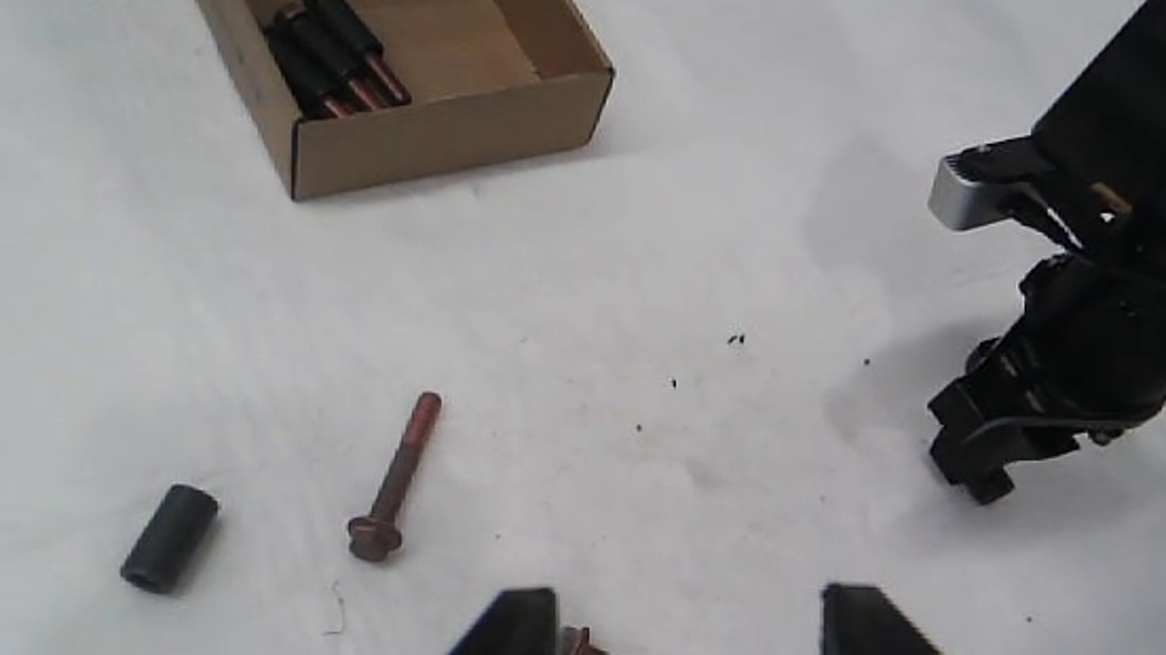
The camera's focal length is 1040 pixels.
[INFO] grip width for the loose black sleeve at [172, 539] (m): 0.019
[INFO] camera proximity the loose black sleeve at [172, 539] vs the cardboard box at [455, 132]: loose black sleeve
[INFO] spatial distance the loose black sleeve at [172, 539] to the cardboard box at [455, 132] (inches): 8.4
